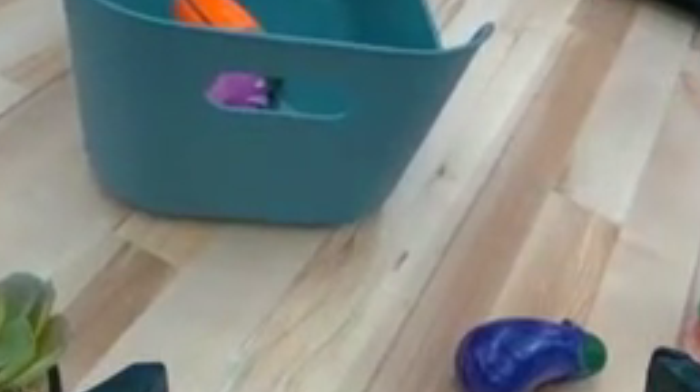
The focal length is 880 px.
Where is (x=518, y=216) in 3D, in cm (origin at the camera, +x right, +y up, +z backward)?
(9.1, -1.2, -48.5)

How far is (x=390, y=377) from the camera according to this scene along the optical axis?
38.4 centimetres

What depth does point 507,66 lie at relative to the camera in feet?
1.955

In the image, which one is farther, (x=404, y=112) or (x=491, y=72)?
(x=491, y=72)

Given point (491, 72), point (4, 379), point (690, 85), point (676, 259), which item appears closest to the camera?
point (4, 379)

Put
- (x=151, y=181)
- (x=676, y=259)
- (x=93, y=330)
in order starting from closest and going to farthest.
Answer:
(x=93, y=330) → (x=151, y=181) → (x=676, y=259)

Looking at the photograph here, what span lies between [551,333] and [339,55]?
15.2 centimetres

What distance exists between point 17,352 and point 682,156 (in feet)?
1.448

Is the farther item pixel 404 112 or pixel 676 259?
pixel 676 259

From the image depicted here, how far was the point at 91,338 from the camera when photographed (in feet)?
1.187

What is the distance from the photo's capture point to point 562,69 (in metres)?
0.612

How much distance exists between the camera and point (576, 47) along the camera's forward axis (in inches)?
25.05

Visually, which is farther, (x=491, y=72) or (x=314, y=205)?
(x=491, y=72)

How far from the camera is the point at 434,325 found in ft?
1.356

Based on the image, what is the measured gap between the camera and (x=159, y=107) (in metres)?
0.362

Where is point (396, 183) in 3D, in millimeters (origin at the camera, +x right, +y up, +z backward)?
(22, 6, -441)

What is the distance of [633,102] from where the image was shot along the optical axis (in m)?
0.601

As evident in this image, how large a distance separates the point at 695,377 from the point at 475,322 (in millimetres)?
328

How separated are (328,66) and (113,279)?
0.135 meters

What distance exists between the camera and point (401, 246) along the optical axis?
447 mm

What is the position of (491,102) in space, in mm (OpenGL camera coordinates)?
(88, 58, -561)

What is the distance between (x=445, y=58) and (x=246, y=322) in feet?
0.467

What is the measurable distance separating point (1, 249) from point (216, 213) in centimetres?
9.8
